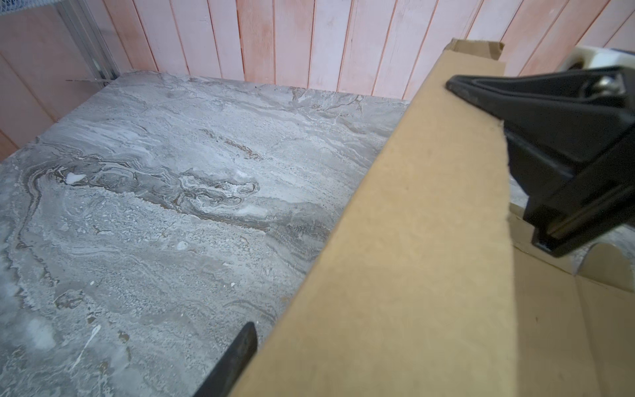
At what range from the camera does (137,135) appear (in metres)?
0.337

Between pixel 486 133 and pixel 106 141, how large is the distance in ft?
1.453

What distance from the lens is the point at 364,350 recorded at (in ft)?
0.169

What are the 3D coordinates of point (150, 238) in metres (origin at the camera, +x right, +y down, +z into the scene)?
(-0.169, 0.033, 0.235)

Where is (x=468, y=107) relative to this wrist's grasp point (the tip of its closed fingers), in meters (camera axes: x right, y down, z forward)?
(0.094, -0.105, 0.037)

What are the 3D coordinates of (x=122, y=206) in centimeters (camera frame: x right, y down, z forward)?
(-21.8, 0.2, 25.7)

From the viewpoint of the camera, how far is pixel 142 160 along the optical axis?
305mm

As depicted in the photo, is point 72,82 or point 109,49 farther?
point 109,49

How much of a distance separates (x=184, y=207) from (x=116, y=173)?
113mm

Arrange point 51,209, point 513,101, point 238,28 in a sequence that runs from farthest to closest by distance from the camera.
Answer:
point 238,28, point 51,209, point 513,101

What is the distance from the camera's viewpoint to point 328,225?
26.5 centimetres

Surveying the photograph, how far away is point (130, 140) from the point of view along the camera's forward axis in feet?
1.078

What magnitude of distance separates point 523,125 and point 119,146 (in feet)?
1.432

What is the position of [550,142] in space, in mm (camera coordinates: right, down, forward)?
(113, -28, 105)

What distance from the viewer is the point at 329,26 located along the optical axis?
414 millimetres

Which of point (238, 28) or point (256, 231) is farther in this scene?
point (238, 28)

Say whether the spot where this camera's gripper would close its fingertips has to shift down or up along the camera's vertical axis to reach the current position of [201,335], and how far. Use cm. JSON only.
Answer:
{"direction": "down", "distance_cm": 5.1}

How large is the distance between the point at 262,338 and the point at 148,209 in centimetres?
19.1

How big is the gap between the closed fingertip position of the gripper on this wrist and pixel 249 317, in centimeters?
12.3

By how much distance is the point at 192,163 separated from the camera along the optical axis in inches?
12.19

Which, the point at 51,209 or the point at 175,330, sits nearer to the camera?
the point at 175,330

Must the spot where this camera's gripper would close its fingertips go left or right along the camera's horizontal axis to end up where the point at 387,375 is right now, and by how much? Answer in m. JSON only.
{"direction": "right", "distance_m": 0.018}

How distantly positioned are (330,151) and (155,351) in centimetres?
30.0

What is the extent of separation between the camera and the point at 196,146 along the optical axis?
0.333 metres

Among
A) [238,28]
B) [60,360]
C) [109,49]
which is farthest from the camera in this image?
[109,49]

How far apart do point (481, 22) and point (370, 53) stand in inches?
7.70

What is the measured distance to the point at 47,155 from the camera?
0.970 feet
